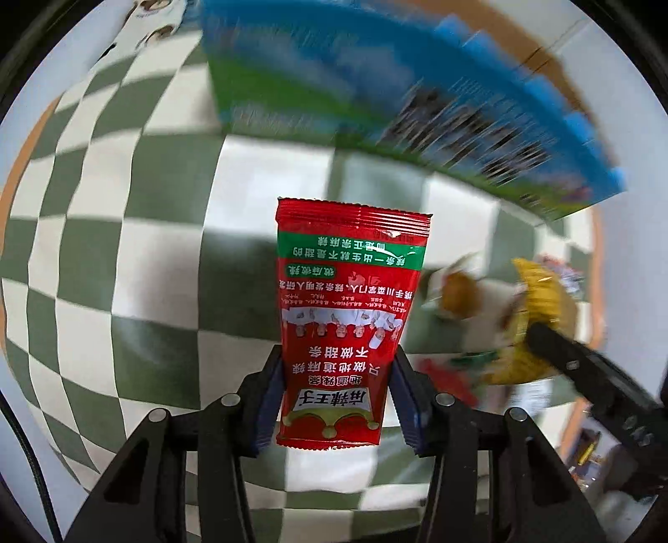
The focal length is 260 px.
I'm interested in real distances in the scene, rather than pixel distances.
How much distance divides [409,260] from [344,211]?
1.20 inches

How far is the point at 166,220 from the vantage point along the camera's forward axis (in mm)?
156

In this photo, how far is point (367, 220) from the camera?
3.52 inches

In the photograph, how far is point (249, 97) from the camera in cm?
12.5

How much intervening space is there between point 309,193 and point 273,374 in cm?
13.0

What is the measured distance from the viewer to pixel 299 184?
0.178m

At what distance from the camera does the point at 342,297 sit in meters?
0.095

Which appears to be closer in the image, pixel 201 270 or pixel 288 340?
pixel 288 340

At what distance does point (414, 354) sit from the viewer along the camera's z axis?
19.9 centimetres

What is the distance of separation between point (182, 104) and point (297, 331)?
0.207 m

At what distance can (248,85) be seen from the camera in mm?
113

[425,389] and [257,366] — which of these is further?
[257,366]

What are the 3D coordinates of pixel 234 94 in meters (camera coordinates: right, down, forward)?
(-0.058, -0.111, 0.120)

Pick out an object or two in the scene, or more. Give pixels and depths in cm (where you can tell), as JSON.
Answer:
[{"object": "carton", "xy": [375, 84], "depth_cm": 10.8}, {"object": "green-and-white checkered cloth", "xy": [125, 251]}, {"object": "blurred yellow packet", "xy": [534, 318]}, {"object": "red snack packet", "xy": [348, 293], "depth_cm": 9.5}]

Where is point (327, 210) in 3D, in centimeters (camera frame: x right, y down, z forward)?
(-0.1, -2.3, 8.8)

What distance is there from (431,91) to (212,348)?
0.218 metres

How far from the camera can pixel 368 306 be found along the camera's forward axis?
0.317ft

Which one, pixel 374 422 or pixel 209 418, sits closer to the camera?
pixel 209 418
